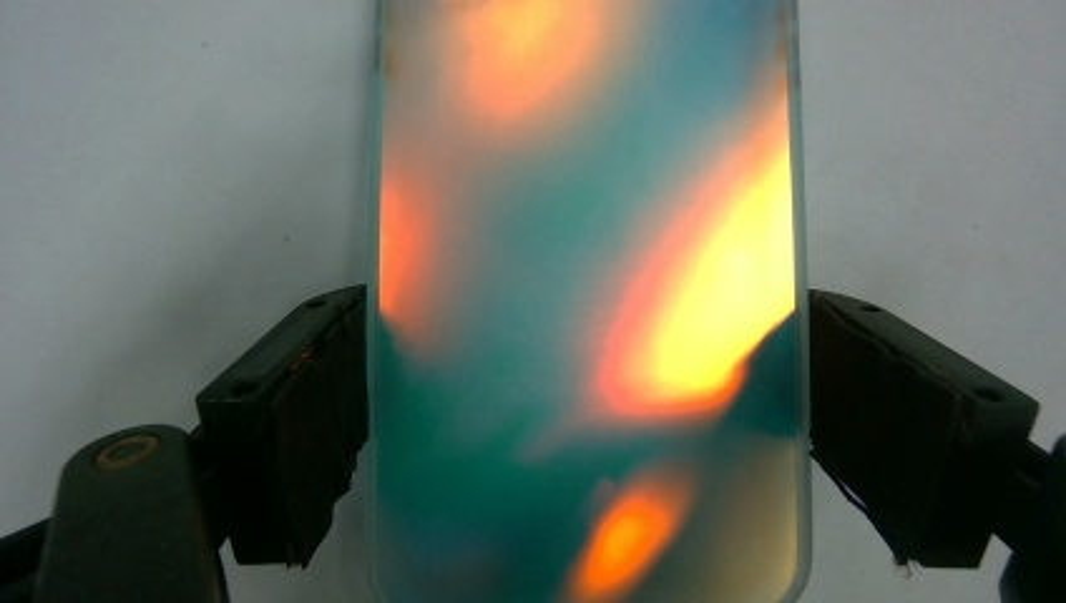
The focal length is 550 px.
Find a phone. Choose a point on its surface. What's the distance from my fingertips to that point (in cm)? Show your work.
Where the fingertips would meet: pixel (579, 338), depth ≈ 11.4 cm
Phone: pixel (589, 478), depth ≈ 8.4 cm
Ahead = object depth - fingertip depth = 8.4 - 11.4 = -3.0 cm
Right of the fingertips ≈ -0.1 cm
Down from the fingertips ≈ 2.0 cm
Straight-line distance = √(ahead² + right² + down²) = √((-3.0)² + (-0.1)² + 2.0²) = 3.6 cm
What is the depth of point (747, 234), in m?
0.084
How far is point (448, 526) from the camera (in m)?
0.083
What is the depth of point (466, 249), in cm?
8.4
